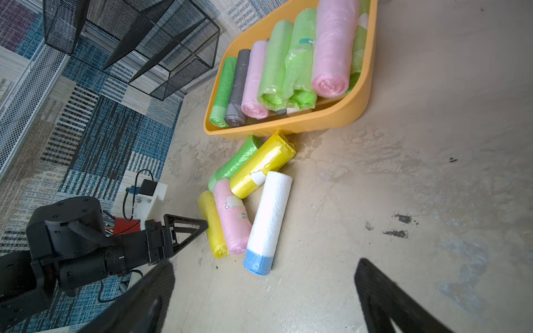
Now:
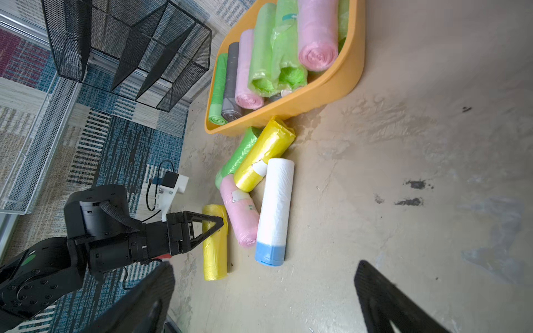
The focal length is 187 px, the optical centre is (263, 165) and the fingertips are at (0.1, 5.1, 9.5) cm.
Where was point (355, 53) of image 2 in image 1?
[364, 91]
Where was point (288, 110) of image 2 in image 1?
[292, 127]
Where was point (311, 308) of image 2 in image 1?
[295, 318]
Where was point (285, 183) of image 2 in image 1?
[282, 197]
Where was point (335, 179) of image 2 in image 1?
[330, 201]
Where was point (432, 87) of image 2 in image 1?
[426, 134]
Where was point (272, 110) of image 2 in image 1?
[278, 126]
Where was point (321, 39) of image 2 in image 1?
[335, 72]
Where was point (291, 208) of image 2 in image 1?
[284, 221]
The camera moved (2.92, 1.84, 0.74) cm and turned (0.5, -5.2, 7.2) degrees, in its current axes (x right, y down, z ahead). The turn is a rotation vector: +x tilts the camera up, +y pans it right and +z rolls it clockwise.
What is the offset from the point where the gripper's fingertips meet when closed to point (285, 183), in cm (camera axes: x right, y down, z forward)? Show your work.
In image 1: (282, 197)
Lens distortion: small
With the camera's turn undone = (282, 197) rotated by (-0.5, 5.2, -7.2) degrees = (303, 195)
Shift in x = 303 - 285 = 18 px
Pixels from centre = 303 - 263 = 40 px
Depth = (focal length * move right - pixels from centre * move ahead) / shift = (187 * 2.92 - 40 * 0.74) / 18 = (546.04 - 29.6) / 18 = 516.44 / 18 = 28.7 cm
Right of the camera ≈ 3.4 cm
Down from the camera ≈ 2.6 cm
From the fingertips = (right, down, depth) - fingertips = (3.4, 2.6, 28.7) - (0.1, 5.1, 9.5) = (3.3, -2.5, 19.2) cm
Is that point where the fingertips would close? no
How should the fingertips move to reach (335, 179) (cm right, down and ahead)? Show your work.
In image 1: (330, 201)
Lens distortion: small
With the camera's turn undone = (330, 201) rotated by (-0.5, 5.2, -7.2) degrees = (354, 194)
Shift in x = 354 - 335 = 19 px
Pixels from centre = 354 - 263 = 91 px
Depth = (focal length * move right - pixels from centre * move ahead) / shift = (187 * 2.92 - 91 * 0.74) / 19 = (546.04 - 67.34) / 19 = 478.7 / 19 = 25.2 cm
Right of the camera = (x - centre x) * depth / focal length = (335 - 263) * 25.2 / 187 = 9.7 cm
Down from the camera = (y - centre y) * depth / focal length = (179 - 165) * 25.2 / 187 = 1.9 cm
From the fingertips = (right, down, depth) - fingertips = (9.7, 1.9, 25.2) - (0.1, 5.1, 9.5) = (9.6, -3.2, 15.7) cm
Is that point where the fingertips would close? no
